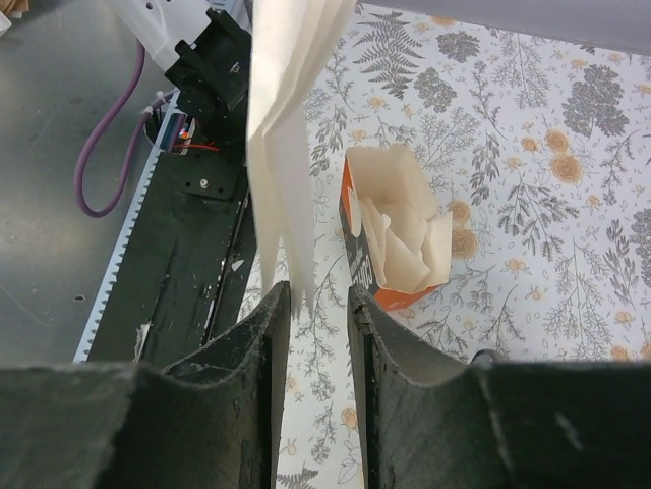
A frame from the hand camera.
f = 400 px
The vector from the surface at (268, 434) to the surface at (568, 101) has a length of 61.9 cm.
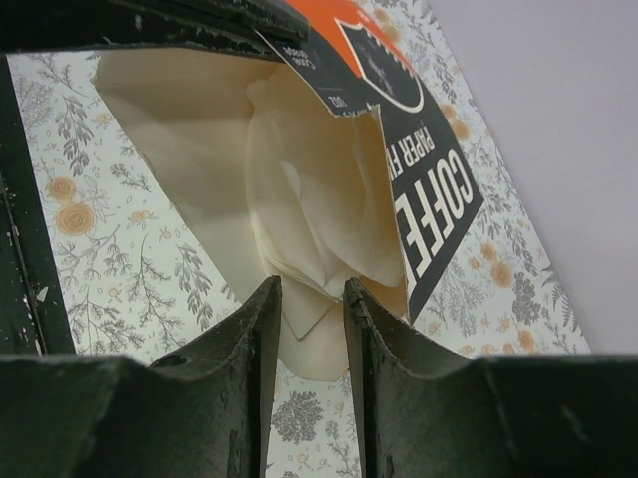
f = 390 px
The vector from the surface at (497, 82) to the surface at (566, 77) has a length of 12.0 cm.
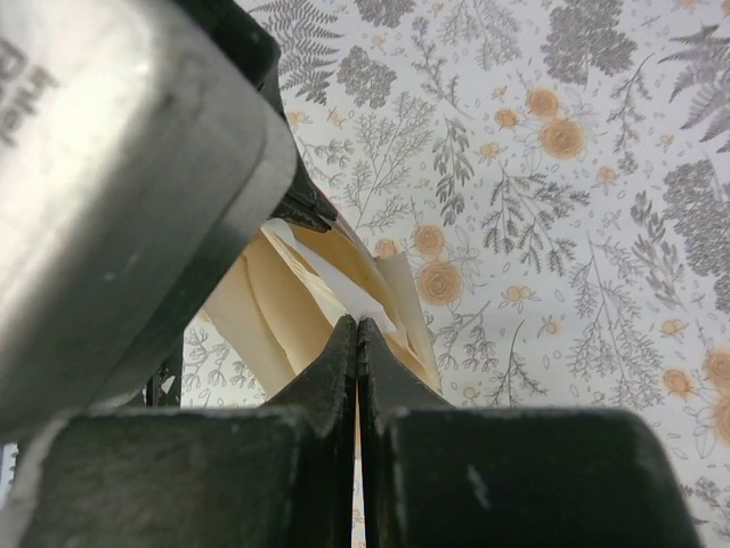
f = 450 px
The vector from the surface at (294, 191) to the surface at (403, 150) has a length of 28.6 cm.
